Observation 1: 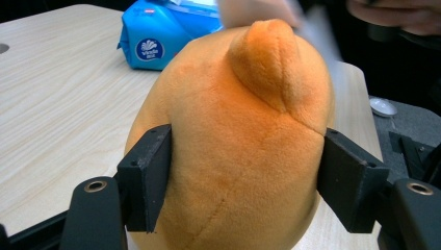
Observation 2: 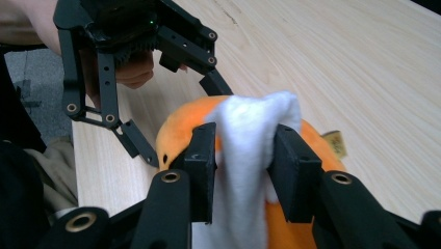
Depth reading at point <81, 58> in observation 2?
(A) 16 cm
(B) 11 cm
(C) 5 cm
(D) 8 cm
A
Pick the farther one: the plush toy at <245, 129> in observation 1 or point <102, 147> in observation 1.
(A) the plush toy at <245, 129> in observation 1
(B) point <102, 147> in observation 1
B
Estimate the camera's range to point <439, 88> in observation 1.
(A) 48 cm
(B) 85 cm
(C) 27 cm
C
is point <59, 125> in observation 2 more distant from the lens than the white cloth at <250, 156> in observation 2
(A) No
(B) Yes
B
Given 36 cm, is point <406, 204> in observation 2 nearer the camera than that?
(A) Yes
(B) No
A
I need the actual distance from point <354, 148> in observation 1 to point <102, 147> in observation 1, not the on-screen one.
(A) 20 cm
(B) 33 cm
A
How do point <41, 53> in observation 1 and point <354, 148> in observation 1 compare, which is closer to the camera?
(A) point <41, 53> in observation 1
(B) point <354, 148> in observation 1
B
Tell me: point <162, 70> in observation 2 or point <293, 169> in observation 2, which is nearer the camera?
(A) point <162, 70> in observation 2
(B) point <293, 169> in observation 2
B
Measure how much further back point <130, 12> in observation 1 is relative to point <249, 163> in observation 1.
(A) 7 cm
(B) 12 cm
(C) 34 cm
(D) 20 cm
D
